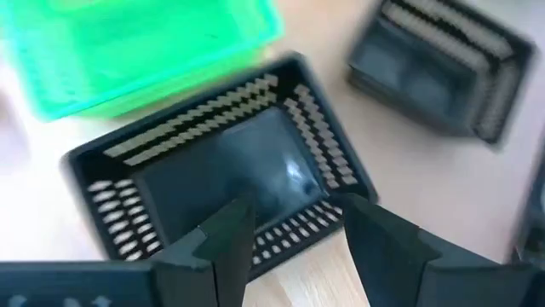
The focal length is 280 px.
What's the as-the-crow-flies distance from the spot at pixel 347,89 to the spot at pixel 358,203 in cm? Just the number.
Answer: 22.1
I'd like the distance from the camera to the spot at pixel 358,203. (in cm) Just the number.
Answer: 9.4
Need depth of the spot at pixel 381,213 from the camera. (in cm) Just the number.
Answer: 8.4
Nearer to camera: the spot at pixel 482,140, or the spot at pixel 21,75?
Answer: spot at pixel 21,75
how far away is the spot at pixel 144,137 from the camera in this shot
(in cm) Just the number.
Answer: 17.9
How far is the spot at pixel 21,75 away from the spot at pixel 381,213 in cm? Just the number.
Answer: 20.1
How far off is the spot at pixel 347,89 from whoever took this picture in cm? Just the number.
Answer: 29.1
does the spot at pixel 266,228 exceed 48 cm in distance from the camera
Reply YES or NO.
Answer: NO
